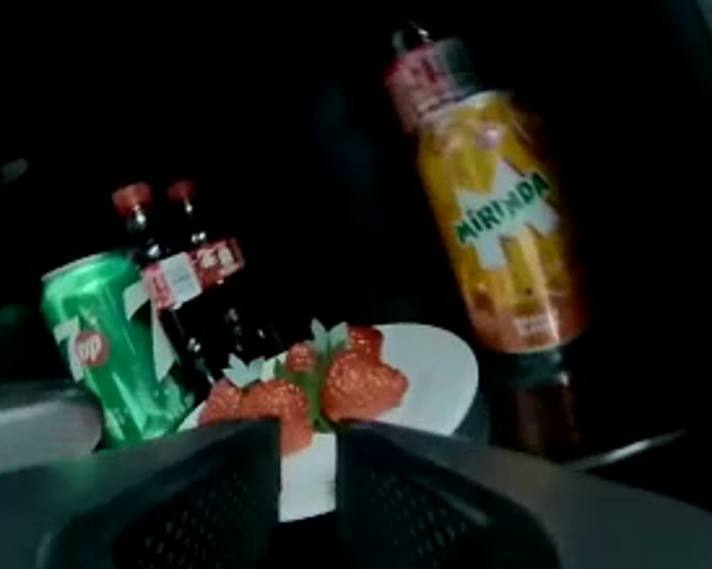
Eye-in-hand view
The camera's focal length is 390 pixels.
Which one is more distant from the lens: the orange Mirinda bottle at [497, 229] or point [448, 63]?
point [448, 63]
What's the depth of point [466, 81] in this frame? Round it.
approx. 19 cm
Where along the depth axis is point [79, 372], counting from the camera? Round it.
approx. 19 cm
